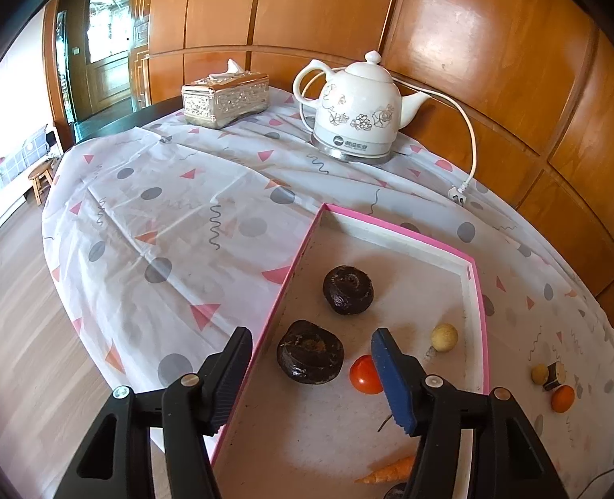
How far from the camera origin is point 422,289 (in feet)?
0.744

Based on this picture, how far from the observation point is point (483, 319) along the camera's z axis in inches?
7.08

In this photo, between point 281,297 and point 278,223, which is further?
point 278,223

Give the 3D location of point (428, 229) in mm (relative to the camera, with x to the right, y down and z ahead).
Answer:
(159, -28, 296)

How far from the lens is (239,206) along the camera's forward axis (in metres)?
0.275

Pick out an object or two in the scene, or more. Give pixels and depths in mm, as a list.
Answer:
- red-orange fruit [364, 374]: 147 mm
- pink-edged box [474, 292]: 209 mm
- white floral kettle [359, 111]: 324 mm
- carrot [389, 472]: 106 mm
- silver tissue box [225, 97]: 392 mm
- small pale yellow fruit [444, 337]: 174 mm

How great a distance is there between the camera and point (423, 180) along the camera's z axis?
1.270ft

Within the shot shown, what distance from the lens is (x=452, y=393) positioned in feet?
0.196

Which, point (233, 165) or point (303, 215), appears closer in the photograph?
point (303, 215)

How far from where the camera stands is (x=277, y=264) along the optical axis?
22.8cm

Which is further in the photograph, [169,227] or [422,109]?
[422,109]

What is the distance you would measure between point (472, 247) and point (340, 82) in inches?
12.36

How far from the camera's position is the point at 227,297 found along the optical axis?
197mm

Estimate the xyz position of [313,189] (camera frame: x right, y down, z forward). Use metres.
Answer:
(0.009, -0.078, 0.312)

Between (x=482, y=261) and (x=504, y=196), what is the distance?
22.6 cm

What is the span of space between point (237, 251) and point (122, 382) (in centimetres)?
17.0

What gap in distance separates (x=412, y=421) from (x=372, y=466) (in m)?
0.116

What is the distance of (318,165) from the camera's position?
0.348 metres
